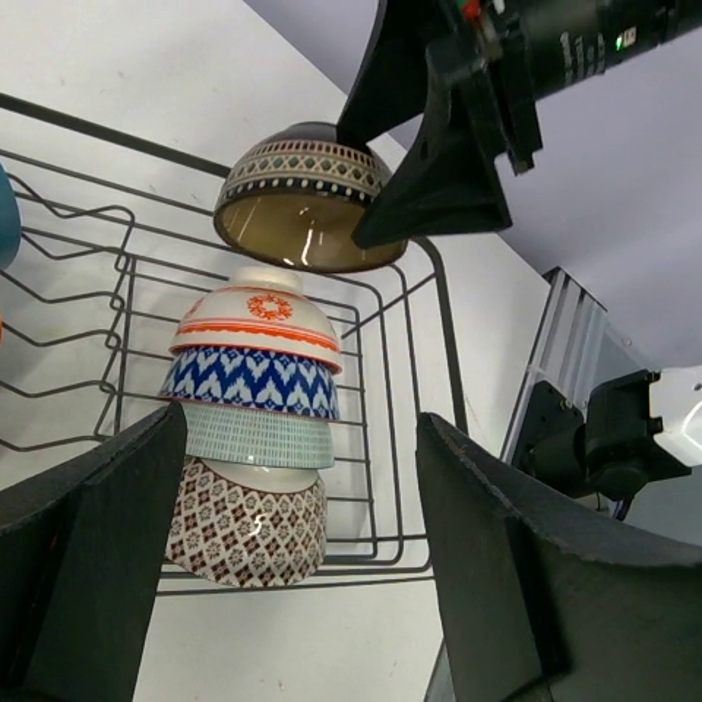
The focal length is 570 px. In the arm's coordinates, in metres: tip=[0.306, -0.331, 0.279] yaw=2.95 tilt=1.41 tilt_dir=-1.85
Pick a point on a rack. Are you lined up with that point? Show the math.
Rack: pixel (144, 263)
Where the gripper would land, going straight down: (111, 561)
Error right in the picture ~ -0.018 m (as if seen from straight overhead; perspective puts the point's pixel right of the landing spot)
Error up in the picture ~ 0.215 m
Picture right, in the arm's axes = (cos(yaw), sin(yaw)) = (cos(2.95), sin(2.95)) = (-0.982, 0.190)
Picture up, in the arm's axes = (-sin(yaw), cos(yaw)) = (-0.190, -0.982)
Move = error right * picture right + error up * picture up = -0.018 * (-0.982, 0.190) + 0.215 * (-0.190, -0.982) = (-0.023, -0.215) m
New position = tip + move = (0.306, -0.331) + (-0.023, -0.215) = (0.283, -0.546) m
Distance to move = sqrt((-0.023)**2 + (-0.215)**2) = 0.216 m
Lined up (within 0.02 m)? 0.216 >= 0.02, so no
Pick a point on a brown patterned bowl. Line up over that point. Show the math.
Brown patterned bowl: pixel (239, 534)
Where the gripper would land, going straight down: (111, 561)
Error right in the picture ~ 0.045 m
Error up in the picture ~ 0.005 m
Picture right, in the arm's axes = (cos(yaw), sin(yaw)) = (cos(2.95), sin(2.95)) = (-0.982, 0.190)
Picture up, in the arm's axes = (-sin(yaw), cos(yaw)) = (-0.190, -0.982)
Move = error right * picture right + error up * picture up = 0.045 * (-0.982, 0.190) + 0.005 * (-0.190, -0.982) = (-0.045, 0.004) m
New position = tip + move = (0.306, -0.331) + (-0.045, 0.004) = (0.261, -0.327) m
Distance to move = sqrt((-0.045)**2 + 0.004**2) = 0.045 m
Lined up before the move (within 0.02 m)? 0.045 >= 0.02, so no
